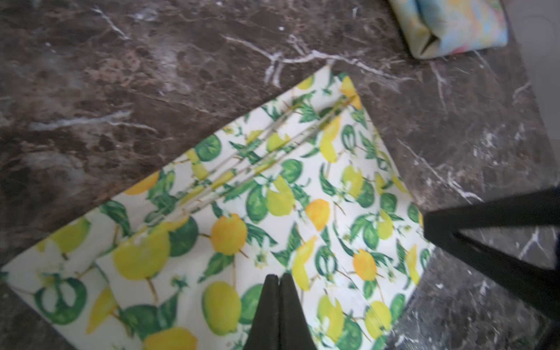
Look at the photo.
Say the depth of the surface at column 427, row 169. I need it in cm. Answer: 22.7cm
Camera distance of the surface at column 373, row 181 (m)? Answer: 0.167m
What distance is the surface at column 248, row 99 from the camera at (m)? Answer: 0.158m
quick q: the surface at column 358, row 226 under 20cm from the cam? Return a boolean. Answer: True
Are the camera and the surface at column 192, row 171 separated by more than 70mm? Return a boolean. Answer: True
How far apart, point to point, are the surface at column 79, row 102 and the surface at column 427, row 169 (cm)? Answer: 31.4cm
